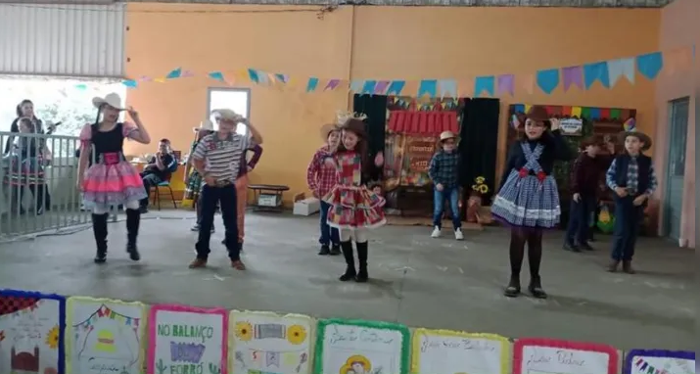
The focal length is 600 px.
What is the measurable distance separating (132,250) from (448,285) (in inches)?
95.9

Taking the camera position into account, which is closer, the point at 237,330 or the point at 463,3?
the point at 237,330

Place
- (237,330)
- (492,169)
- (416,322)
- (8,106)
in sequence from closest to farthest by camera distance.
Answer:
1. (237,330)
2. (416,322)
3. (8,106)
4. (492,169)

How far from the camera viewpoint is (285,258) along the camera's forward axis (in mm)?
5046

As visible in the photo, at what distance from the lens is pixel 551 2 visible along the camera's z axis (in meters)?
8.50

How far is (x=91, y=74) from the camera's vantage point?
9.30 meters

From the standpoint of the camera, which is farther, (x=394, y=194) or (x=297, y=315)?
(x=394, y=194)

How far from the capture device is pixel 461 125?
862 cm

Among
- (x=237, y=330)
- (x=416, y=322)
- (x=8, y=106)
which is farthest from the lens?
(x=8, y=106)

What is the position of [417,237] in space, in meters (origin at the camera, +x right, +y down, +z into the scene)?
(0.75, 0.56, 6.70)

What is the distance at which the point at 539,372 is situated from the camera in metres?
2.48

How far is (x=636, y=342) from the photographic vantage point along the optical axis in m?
3.07

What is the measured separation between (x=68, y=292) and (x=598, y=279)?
3.78 metres

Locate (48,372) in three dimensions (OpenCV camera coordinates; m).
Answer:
(-1.36, 0.84, 2.71)

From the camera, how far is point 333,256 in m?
5.24

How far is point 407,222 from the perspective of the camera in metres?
8.03

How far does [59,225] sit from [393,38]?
5230 millimetres

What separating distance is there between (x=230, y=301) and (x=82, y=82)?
717cm

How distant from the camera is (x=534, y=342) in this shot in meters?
2.49

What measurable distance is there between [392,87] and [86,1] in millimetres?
4910

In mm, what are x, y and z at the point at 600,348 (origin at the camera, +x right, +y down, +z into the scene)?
(1024, 658, 2465)

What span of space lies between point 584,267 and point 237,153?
3.10 metres

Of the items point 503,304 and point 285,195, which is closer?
point 503,304
